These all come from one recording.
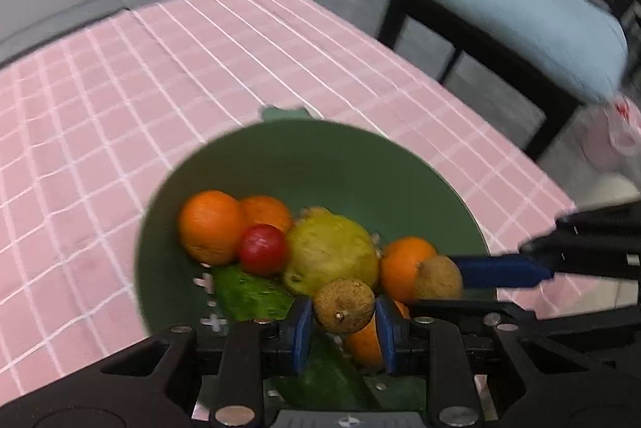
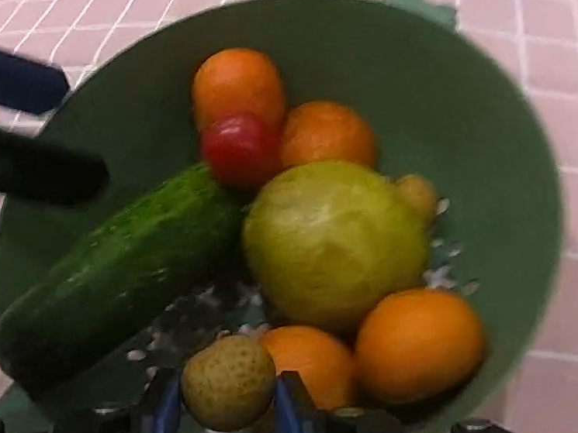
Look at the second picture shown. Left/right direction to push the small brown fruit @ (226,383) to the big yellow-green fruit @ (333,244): right.
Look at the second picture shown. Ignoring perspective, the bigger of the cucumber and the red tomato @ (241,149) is the cucumber.
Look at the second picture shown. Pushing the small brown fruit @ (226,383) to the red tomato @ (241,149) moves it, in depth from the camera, farther
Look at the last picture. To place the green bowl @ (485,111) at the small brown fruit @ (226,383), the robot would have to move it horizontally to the left in the image.
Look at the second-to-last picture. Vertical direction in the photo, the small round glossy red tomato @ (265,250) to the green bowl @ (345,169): up.
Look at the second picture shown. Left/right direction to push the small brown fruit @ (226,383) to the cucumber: left.
